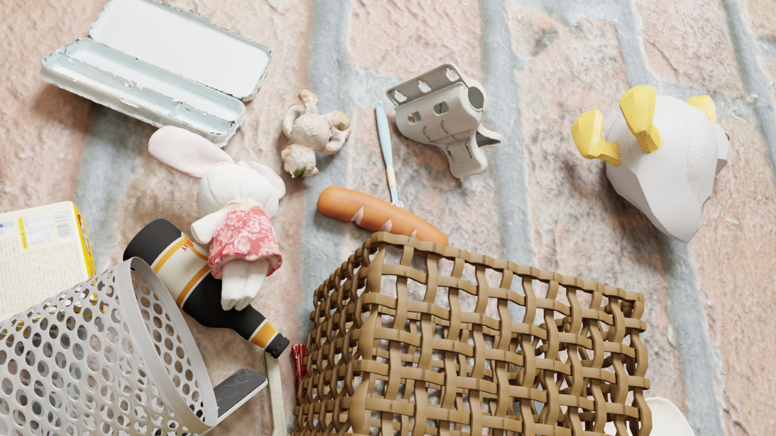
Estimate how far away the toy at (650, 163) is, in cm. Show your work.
Opposite edges: (577, 117), (700, 227)
Actual span ≈ 22.4 cm
Apparent span = √((700 - 577)² + (227 - 117)²) = 165 px
Focal length ≈ 560 px
Distance = focal length · actual span / apparent span = 560 · 22.4 / 165 = 76.0 cm
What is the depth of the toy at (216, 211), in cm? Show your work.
Opposite edges: (166, 125), (249, 304)
Actual span ≈ 19.7 cm
Apparent span = √((249 - 166)² + (304 - 125)²) = 197 px
Distance = focal length · actual span / apparent span = 560 · 19.7 / 197 = 56.0 cm
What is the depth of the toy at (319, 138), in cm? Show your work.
Opposite edges: (337, 110), (292, 177)
Actual span ≈ 9.6 cm
Apparent span = √((337 - 292)² + (177 - 110)²) = 81 px
Distance = focal length · actual span / apparent span = 560 · 9.6 / 81 = 66.4 cm
